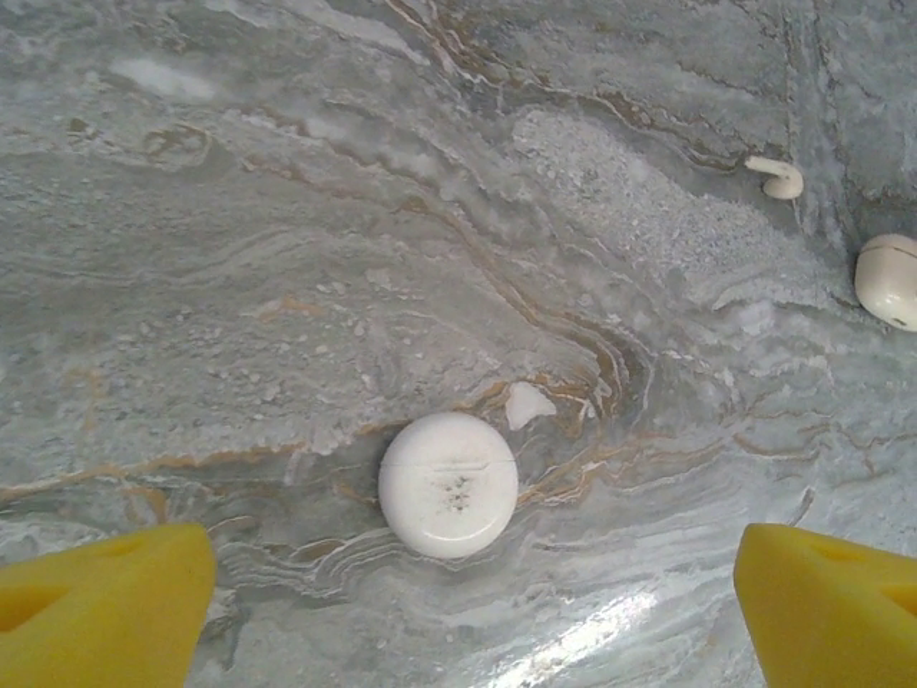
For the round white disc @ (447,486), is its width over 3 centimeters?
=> Yes
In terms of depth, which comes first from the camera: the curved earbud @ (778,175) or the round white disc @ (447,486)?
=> The round white disc
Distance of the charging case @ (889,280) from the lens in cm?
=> 27.9 centimeters
